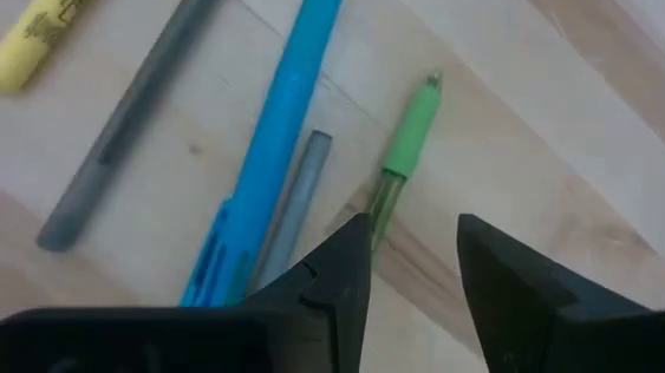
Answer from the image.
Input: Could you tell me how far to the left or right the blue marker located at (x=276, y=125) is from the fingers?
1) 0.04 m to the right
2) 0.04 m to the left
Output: 2)
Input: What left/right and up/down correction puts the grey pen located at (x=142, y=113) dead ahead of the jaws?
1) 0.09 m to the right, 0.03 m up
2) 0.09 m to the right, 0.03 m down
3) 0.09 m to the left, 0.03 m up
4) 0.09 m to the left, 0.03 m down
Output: 3)
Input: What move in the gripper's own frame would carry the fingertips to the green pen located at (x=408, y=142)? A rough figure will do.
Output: 0.00 m to the left, 0.01 m up, 0.04 m forward
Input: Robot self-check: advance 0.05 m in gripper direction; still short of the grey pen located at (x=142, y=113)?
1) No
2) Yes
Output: 1)
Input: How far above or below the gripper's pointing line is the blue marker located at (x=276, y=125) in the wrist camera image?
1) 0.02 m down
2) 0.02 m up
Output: 2)
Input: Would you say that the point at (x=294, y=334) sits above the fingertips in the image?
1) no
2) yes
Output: 1)
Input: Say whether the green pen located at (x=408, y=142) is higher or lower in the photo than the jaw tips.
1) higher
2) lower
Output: 1)
